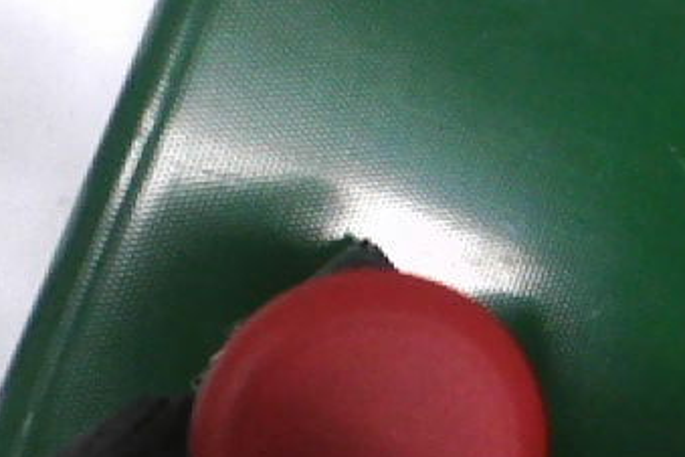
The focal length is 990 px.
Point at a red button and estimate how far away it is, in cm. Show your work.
Location: (370, 445)
Edge pixels: (190, 450), (546, 450)
Apparent size = 546 − 190 = 356 px
True size ≈ 4.0 cm
Depth = focal length × true size / apparent size = 990 × 4.0 / 356 = 11.1 cm
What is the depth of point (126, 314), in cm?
17.1
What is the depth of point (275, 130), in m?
0.177
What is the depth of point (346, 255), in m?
0.174
